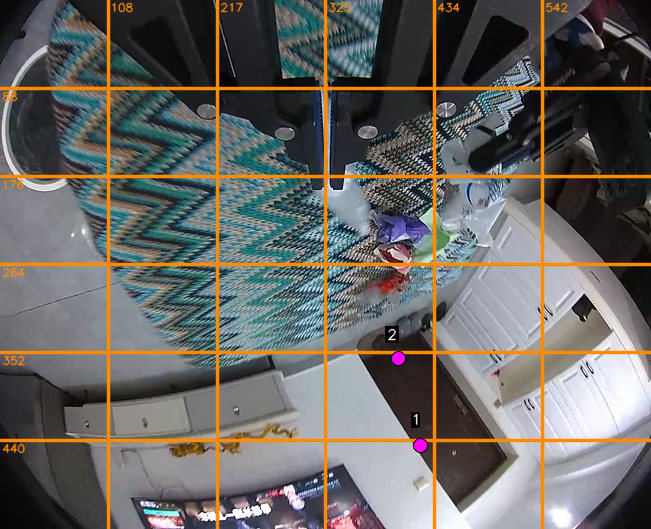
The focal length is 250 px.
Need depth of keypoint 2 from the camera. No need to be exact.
2.2 m
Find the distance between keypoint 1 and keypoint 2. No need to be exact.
0.9 m
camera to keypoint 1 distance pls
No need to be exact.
1.6 m
